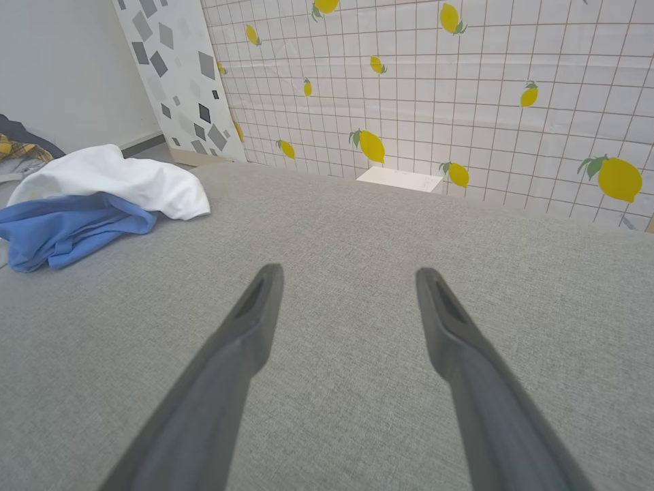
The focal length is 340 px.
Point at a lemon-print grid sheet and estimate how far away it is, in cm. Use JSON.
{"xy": [541, 93], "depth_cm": 65.2}
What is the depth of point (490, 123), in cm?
73.6
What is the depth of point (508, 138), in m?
0.730
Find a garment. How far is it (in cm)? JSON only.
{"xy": [54, 229], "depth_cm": 33.9}
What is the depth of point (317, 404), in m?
0.186
